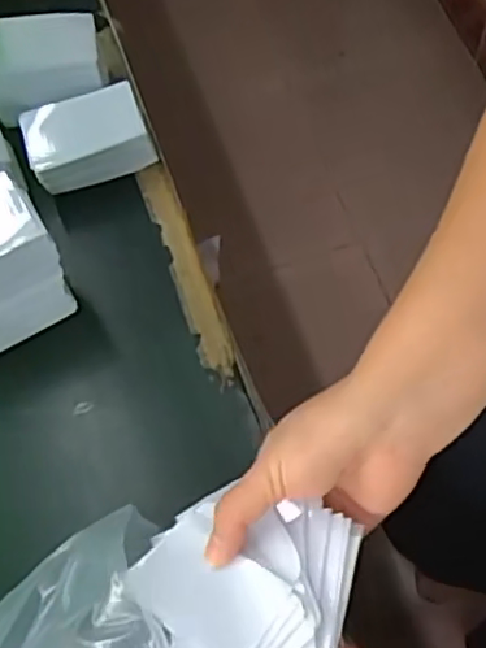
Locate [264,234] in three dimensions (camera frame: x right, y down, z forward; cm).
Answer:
(4.0, -17.0, 146.6)

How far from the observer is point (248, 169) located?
4.878 ft

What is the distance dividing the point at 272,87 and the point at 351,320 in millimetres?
487

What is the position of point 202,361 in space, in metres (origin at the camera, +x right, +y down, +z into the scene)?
(-0.030, 0.028, 0.540)

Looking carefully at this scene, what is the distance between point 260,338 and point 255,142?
379 mm

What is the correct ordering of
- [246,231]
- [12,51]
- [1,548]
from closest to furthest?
[1,548]
[12,51]
[246,231]

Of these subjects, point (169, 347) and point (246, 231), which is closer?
point (169, 347)

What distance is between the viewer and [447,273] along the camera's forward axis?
34.6 centimetres

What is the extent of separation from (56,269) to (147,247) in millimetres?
92

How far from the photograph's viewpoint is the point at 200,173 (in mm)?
1462

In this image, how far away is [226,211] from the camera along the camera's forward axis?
4.808 ft

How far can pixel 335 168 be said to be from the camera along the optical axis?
4.956 feet

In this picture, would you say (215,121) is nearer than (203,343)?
No

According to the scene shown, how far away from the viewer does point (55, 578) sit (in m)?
0.398

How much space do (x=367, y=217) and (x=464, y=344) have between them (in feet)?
3.870

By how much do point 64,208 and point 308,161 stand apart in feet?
3.168

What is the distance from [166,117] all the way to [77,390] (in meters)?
1.010

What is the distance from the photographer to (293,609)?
35.2cm

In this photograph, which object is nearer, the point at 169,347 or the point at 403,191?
the point at 169,347

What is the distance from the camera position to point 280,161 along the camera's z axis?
1505 millimetres

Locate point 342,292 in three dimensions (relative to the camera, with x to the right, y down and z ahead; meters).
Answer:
(0.192, -0.058, 1.476)

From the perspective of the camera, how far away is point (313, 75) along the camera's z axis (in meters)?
1.573

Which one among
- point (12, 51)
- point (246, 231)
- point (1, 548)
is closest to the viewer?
point (1, 548)
